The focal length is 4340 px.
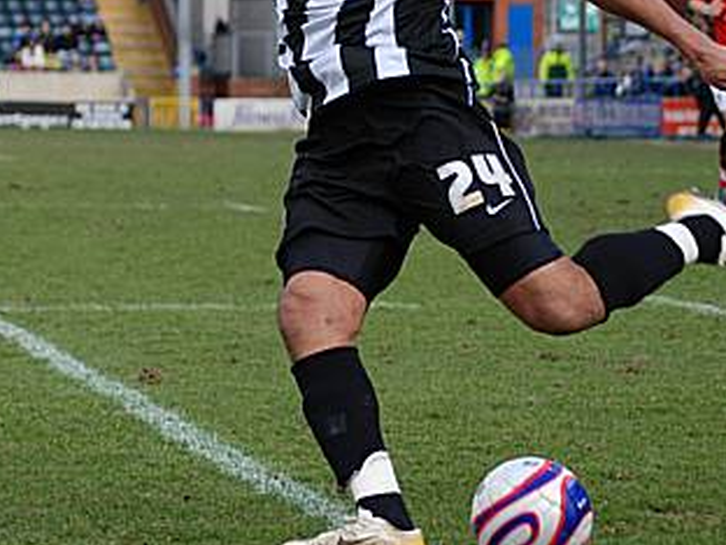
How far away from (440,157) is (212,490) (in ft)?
5.25

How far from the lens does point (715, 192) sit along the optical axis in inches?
1566

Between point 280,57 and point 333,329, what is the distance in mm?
892

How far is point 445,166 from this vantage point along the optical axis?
34.9ft

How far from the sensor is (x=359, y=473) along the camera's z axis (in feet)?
33.5

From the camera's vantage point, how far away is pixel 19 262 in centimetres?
2520

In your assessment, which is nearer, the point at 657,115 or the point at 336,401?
the point at 336,401

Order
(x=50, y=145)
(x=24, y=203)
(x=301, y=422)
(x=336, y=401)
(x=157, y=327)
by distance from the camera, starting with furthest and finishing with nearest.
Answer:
(x=50, y=145) > (x=24, y=203) > (x=157, y=327) > (x=301, y=422) > (x=336, y=401)

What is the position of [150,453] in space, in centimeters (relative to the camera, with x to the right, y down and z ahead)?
(-64, 54, 1295)

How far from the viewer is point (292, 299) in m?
10.6

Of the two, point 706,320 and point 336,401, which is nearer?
point 336,401

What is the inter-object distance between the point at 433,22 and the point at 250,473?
6.44ft

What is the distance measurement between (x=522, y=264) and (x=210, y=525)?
1049 millimetres

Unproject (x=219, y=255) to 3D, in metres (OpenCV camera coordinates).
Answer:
(-0.87, -0.11, 26.28)

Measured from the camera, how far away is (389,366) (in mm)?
16727

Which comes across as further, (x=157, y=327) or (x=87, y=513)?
(x=157, y=327)

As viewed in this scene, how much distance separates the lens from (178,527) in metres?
10.8

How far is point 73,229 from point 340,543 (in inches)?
805

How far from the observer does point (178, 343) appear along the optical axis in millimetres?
17972

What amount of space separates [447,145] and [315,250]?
1.36ft

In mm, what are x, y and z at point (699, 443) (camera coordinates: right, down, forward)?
(1023, 520, 13252)

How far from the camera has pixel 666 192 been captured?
130 ft

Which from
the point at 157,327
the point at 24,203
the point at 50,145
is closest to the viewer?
the point at 157,327
